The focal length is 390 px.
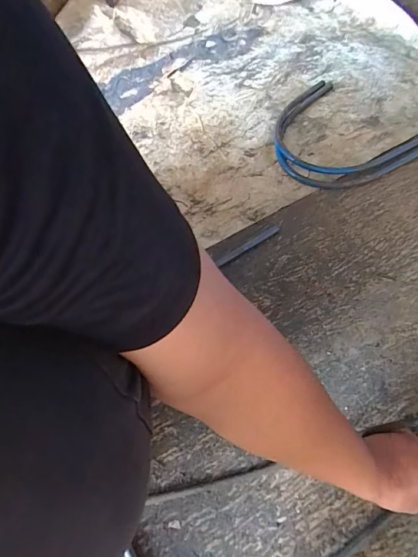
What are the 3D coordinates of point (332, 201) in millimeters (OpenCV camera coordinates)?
(209, -129, 642)

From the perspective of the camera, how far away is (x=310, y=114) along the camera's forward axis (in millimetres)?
726

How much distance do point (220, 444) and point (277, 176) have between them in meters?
0.445

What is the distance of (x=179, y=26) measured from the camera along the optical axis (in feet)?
2.855

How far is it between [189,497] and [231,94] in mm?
708

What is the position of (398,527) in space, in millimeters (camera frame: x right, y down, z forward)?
(216, 284, 431)

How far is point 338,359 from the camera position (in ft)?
1.733

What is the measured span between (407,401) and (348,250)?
23.7 cm

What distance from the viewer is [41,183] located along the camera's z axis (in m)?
0.128

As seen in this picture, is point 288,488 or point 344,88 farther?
point 344,88

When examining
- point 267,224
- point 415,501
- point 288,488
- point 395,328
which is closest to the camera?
point 415,501

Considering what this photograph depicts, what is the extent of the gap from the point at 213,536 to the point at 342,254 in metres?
0.424

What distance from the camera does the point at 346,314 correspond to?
1.829 ft

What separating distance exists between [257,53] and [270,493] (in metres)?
0.823

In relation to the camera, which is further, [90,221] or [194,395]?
[194,395]

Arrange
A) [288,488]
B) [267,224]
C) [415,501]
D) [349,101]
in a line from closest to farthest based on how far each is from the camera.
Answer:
[415,501] → [288,488] → [267,224] → [349,101]

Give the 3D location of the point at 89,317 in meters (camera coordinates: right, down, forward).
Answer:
(-0.049, 0.016, 0.163)

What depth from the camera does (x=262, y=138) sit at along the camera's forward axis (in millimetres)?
714

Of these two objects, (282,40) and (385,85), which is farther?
(282,40)

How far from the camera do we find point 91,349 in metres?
0.180

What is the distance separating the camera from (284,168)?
677mm

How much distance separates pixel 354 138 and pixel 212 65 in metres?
0.350

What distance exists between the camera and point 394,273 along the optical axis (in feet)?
1.886
